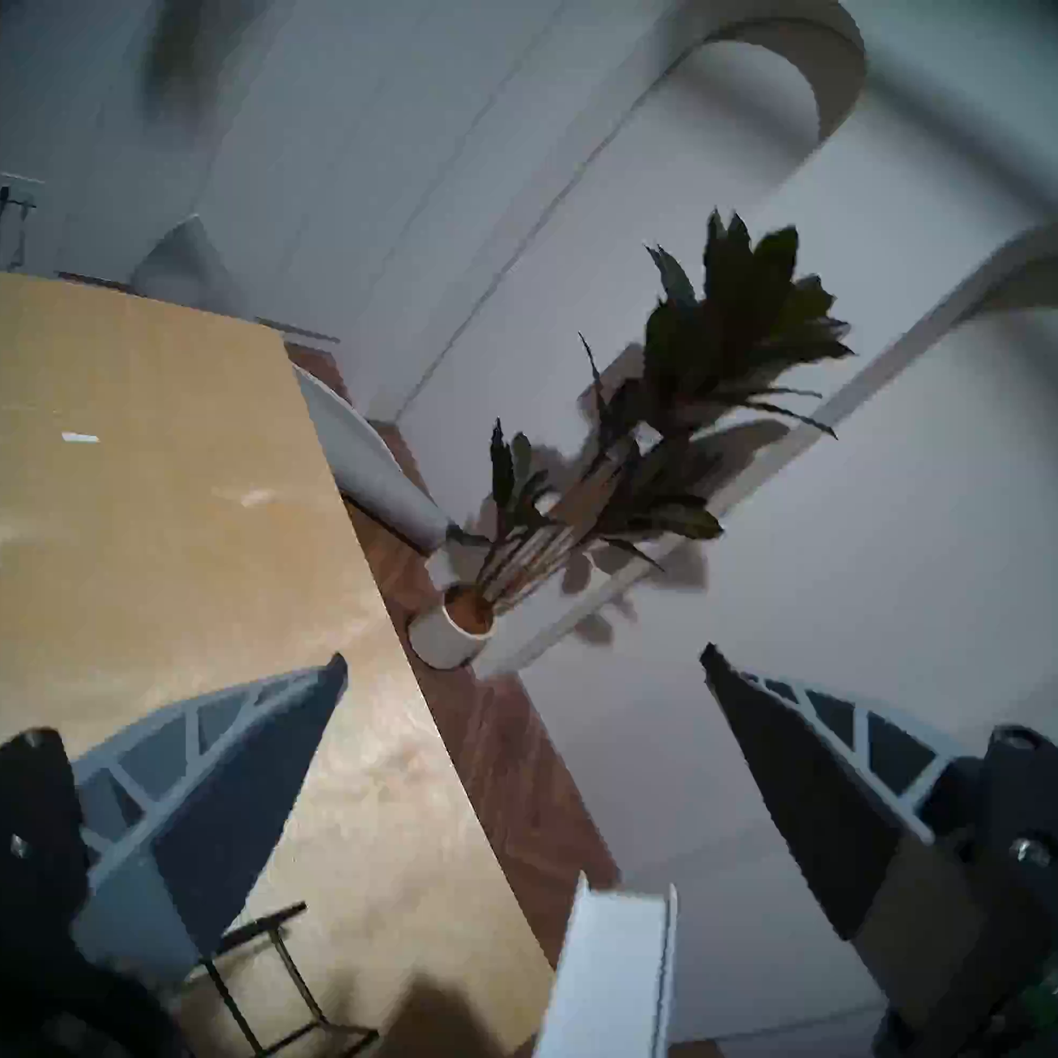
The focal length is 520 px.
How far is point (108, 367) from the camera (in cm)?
67.0
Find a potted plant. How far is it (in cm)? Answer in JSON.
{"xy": [716, 350], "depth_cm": 99.7}
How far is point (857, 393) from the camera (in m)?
1.167
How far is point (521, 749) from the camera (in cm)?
169.6
